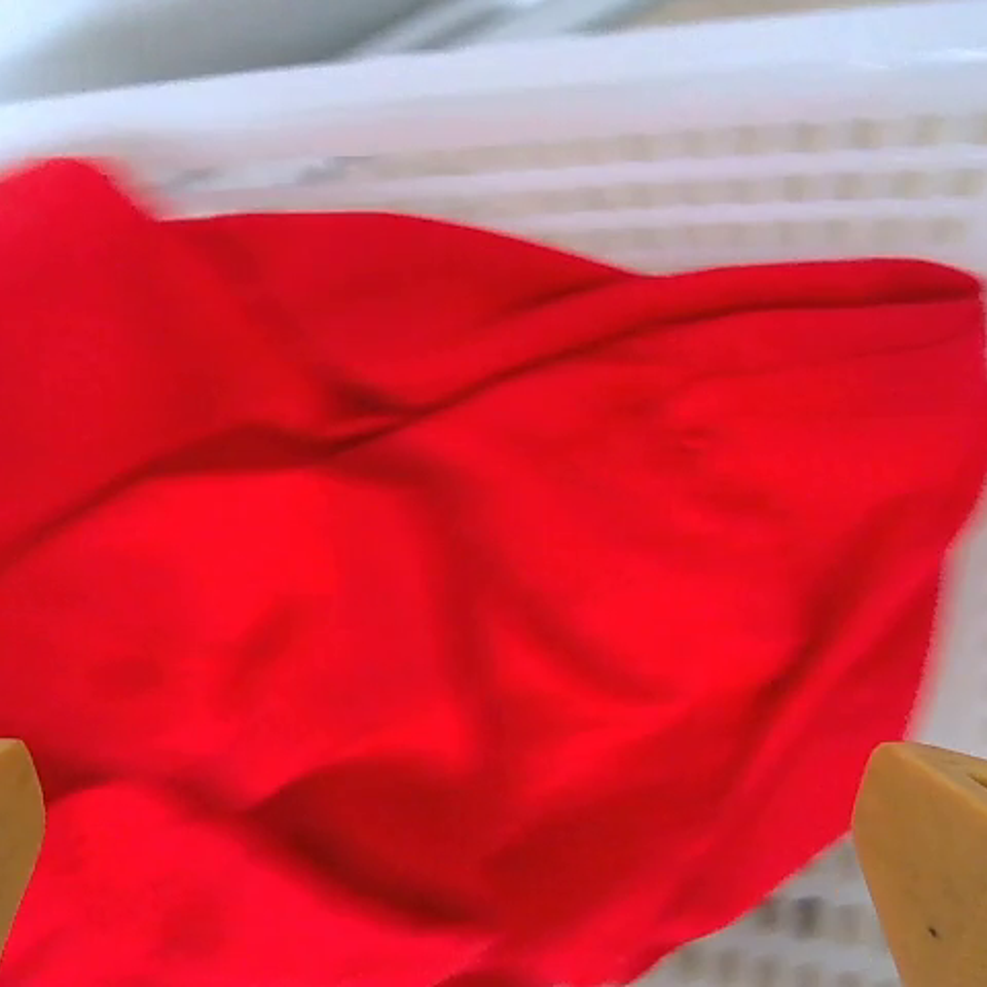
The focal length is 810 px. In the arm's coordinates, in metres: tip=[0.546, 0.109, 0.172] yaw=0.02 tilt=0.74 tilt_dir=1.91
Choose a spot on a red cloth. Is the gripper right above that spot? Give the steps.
Red cloth: at (482, 659)
Going straight down, the gripper lands at: (585, 723)
Error right in the picture ~ -0.028 m
Error up in the picture ~ 0.018 m
Picture right, in the arm's axes = (cos(yaw), sin(yaw)) = (cos(0.02), sin(0.02)) = (1.000, 0.020)
Picture up, in the arm's axes = (-sin(yaw), cos(yaw)) = (-0.020, 1.000)
Move = error right * picture right + error up * picture up = -0.028 * (1.000, 0.020) + 0.018 * (-0.020, 1.000) = (-0.028, 0.017) m
Goal = tip + move = (0.546, 0.109) + (-0.028, 0.017) = (0.518, 0.126) m
Length of the move = sqrt((-0.028)**2 + 0.017**2) = 0.033 m
Lined up (within 0.02 m)? 0.033 >= 0.02, so no
